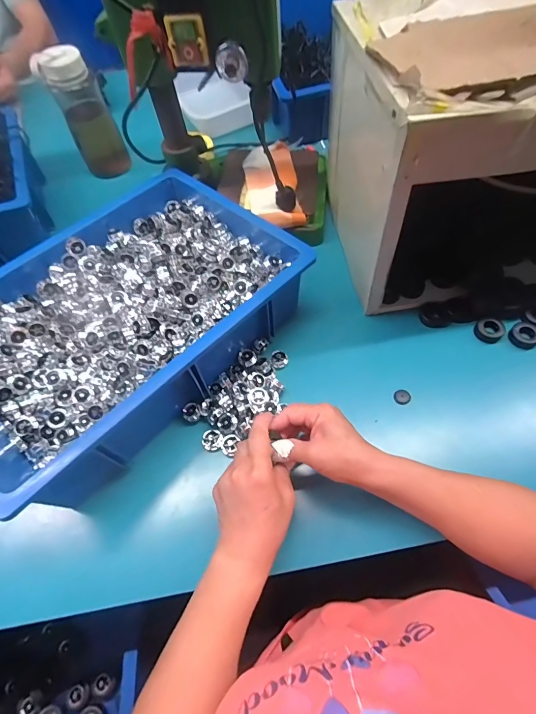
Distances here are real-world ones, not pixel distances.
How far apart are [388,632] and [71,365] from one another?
1.537ft

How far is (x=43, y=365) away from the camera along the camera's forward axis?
488mm

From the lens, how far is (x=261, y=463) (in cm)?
34.4

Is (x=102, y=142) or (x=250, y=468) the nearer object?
(x=250, y=468)

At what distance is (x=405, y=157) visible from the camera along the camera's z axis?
0.343 m

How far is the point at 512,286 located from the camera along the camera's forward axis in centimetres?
52.7

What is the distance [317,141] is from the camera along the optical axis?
82.3 centimetres

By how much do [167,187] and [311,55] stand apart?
2.122 feet

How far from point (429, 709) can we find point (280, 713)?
91 millimetres

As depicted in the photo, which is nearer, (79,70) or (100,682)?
(100,682)

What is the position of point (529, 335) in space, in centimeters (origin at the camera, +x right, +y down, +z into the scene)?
(37.4, -3.1, 50.2)

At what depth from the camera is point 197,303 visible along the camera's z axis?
1.707 ft

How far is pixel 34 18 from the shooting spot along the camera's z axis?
1131 millimetres

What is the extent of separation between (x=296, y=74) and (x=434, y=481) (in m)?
1.072

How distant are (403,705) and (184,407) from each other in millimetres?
356

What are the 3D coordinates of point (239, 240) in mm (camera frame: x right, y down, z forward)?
(-44, -177, 548)

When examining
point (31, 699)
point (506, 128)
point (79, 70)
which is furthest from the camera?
point (79, 70)

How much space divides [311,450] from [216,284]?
0.290 metres

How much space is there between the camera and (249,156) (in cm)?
68.3

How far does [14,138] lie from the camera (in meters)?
0.682

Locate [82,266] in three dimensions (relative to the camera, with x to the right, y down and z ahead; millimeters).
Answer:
(-268, -131, 528)

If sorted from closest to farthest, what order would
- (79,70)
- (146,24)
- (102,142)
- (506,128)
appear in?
(506,128), (146,24), (79,70), (102,142)

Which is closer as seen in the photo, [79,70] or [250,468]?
[250,468]
